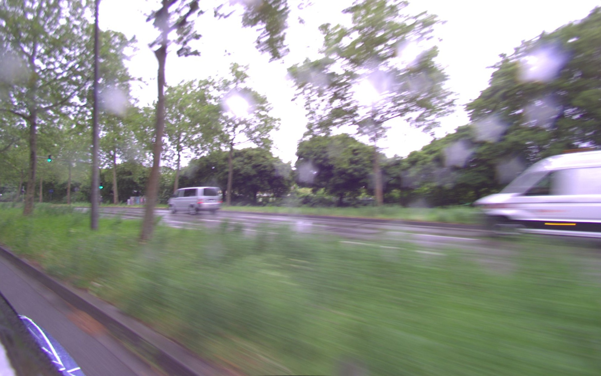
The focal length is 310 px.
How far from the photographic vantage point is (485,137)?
65.9 ft

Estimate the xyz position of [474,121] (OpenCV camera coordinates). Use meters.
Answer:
(14.78, -5.28, 25.81)

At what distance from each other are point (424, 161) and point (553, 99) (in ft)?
26.5

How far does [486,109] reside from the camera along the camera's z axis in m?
24.5

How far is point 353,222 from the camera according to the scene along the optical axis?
55.0ft

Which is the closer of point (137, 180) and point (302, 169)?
point (302, 169)

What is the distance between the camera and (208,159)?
38697 mm

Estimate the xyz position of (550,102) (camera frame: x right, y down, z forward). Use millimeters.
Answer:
(14791, -4756, 18150)

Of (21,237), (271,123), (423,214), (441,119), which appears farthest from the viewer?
(271,123)

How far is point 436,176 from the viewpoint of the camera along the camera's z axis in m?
22.9

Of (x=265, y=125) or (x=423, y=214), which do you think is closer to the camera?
(x=423, y=214)

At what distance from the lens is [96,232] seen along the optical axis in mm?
8917

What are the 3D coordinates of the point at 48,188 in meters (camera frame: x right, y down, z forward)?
(-50.33, 0.33, 63.57)

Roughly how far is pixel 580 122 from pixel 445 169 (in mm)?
8872

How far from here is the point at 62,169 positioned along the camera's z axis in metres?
54.8

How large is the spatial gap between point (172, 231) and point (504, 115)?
2025 cm

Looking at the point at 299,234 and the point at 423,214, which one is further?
the point at 299,234

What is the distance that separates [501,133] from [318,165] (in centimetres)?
1373

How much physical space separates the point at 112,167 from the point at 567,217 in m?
53.8

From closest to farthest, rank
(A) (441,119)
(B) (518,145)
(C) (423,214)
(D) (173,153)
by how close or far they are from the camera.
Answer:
(C) (423,214)
(A) (441,119)
(B) (518,145)
(D) (173,153)

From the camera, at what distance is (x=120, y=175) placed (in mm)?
46147

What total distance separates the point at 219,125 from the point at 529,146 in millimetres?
21620

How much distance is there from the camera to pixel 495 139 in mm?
19380
